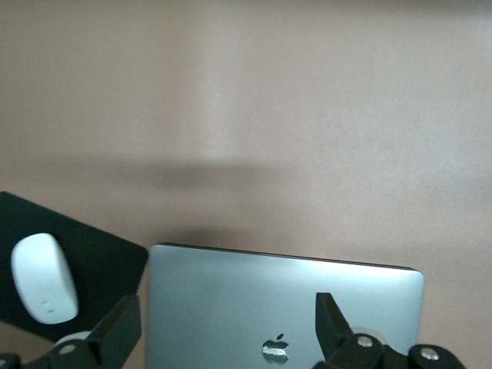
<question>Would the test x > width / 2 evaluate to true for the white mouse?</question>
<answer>no</answer>
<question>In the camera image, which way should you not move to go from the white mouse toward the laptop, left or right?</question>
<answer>left</answer>
